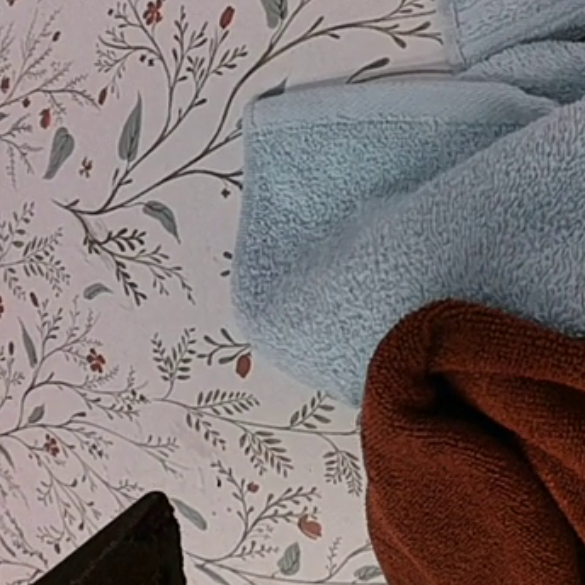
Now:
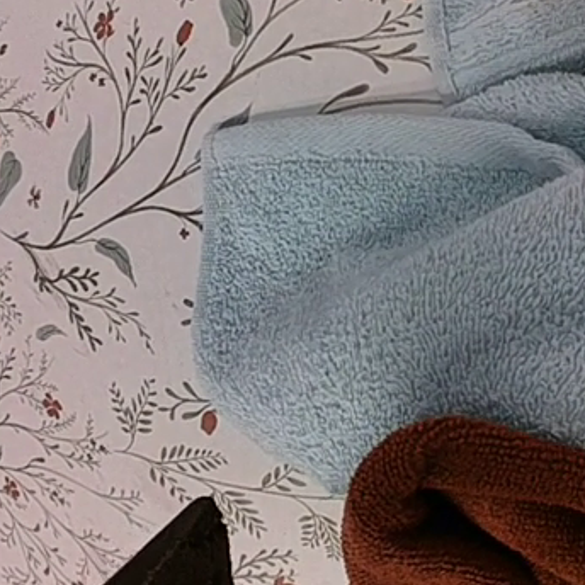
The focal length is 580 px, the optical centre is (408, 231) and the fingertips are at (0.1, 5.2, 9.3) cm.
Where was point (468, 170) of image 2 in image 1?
[474, 127]
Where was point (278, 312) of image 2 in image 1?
[308, 254]
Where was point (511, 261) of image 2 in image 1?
[500, 180]
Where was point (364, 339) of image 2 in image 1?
[382, 256]
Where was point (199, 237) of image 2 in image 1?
[239, 195]
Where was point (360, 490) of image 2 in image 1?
[377, 364]
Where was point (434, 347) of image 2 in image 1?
[439, 255]
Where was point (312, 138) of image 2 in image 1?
[340, 104]
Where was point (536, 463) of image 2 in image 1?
[522, 339]
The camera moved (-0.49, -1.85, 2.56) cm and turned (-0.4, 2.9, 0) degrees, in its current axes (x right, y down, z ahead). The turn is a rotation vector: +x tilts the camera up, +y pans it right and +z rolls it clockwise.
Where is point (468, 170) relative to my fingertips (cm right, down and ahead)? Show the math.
Match in image 1: (474, 127)
Lens distortion: small
With the camera's turn undone = (474, 127) rotated by (0.4, -2.9, 0) degrees = (444, 123)
Parallax in y = 123 - 170 = -47 px
Pixels from centre = 123 - 231 = -108 px
Depth = (focal length × move down - pixels from centre × move ahead) / parallax = (580 × (-1.85) - (-108) × 2.56) / (-47) = (-1073 - (-276.48)) / (-47) = -796.52 / (-47) = 16.9 cm
Right of the camera = (x - centre x) × depth / focal length = (468 - 408) × 16.9 / 580 = 1.7 cm
Down from the camera = (y - centre y) × depth / focal length = (170 - 231) × 16.9 / 580 = -1.8 cm
Offset = (right, down, depth) - fingertips = (1.7, -1.8, 16.9) - (0.1, 5.2, 9.3) = (1.6, -7.0, 7.6) cm
Between the fingers? no
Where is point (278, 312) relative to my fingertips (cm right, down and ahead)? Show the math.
Match in image 1: (308, 254)
Lens distortion: small
With the camera's turn undone = (308, 254) rotated by (0.4, -2.9, 0) degrees = (278, 250)
Parallax in y = 250 - 312 = -62 px
Pixels from centre = 250 - 231 = 19 px
Depth = (focal length × move down - pixels from centre × move ahead) / parallax = (580 × (-1.85) - 19 × 2.56) / (-62) = (-1073 - 48.64) / (-62) = -1121.64 / (-62) = 18.1 cm
Right of the camera ≈ -4.2 cm
Down from the camera ≈ 2.6 cm
Offset = (right, down, depth) - fingertips = (-4.2, 2.6, 18.1) - (0.1, 5.2, 9.3) = (-4.3, -2.6, 8.8) cm
Between the fingers? no
